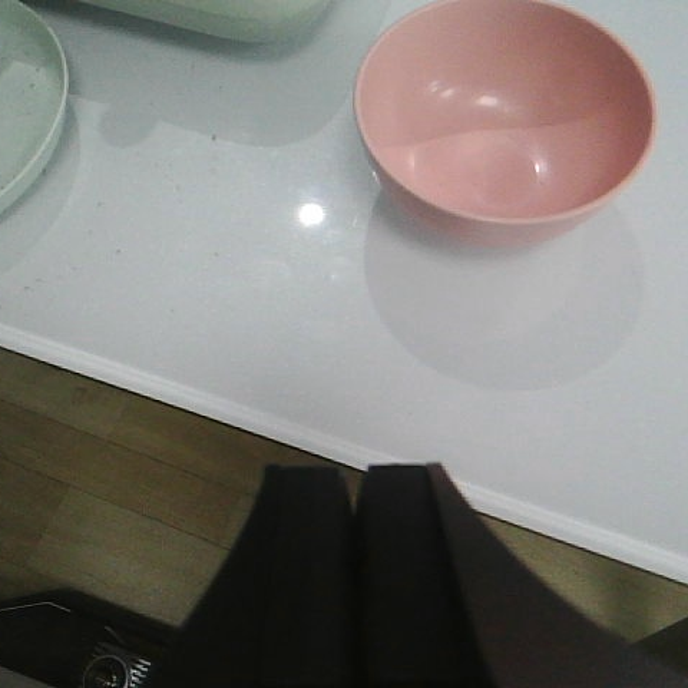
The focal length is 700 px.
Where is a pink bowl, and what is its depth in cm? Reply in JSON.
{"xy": [506, 113], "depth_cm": 37.0}
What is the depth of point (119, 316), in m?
0.337
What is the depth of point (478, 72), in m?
0.368
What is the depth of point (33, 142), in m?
0.373
